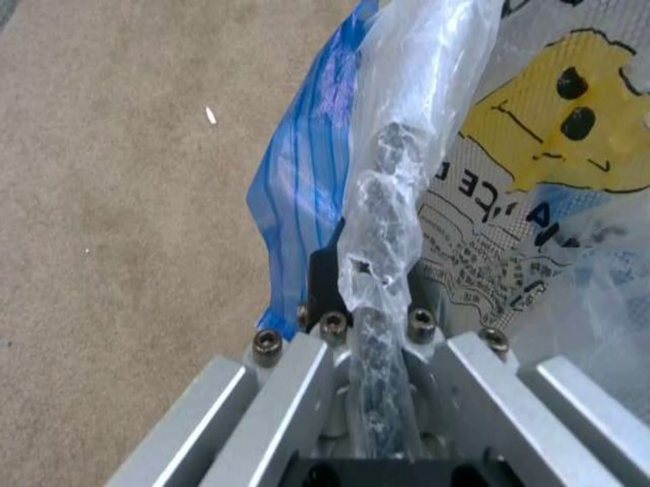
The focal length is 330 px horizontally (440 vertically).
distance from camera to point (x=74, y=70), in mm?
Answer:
Looks like 512 mm.
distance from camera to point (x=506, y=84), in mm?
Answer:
Looks like 167 mm.
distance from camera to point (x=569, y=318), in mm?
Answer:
Looks like 215 mm.
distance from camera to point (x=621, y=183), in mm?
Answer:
Looks like 162 mm.
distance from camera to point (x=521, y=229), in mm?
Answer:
Looks like 213 mm.
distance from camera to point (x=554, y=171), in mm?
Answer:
Looks like 180 mm.
